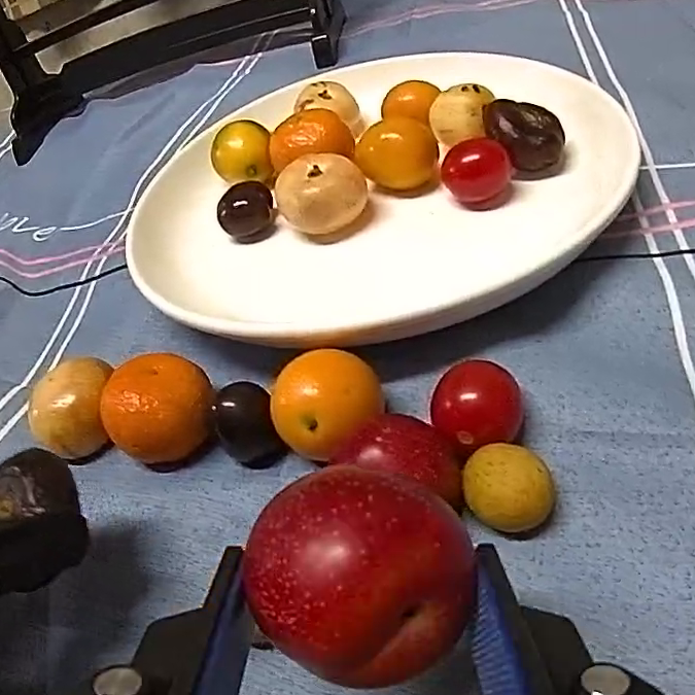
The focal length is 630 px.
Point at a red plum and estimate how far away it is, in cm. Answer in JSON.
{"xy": [358, 576], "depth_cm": 9.7}
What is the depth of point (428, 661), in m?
0.103
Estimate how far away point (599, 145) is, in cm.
27.3
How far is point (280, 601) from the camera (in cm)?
10.1
